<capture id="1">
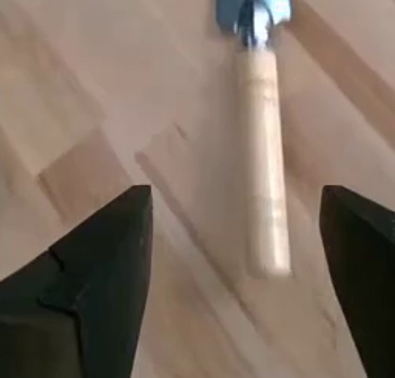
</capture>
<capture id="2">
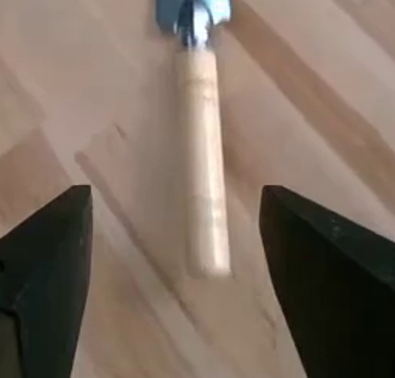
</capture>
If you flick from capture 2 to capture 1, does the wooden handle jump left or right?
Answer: right
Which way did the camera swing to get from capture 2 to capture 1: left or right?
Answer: left
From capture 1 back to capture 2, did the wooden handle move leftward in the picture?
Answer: yes
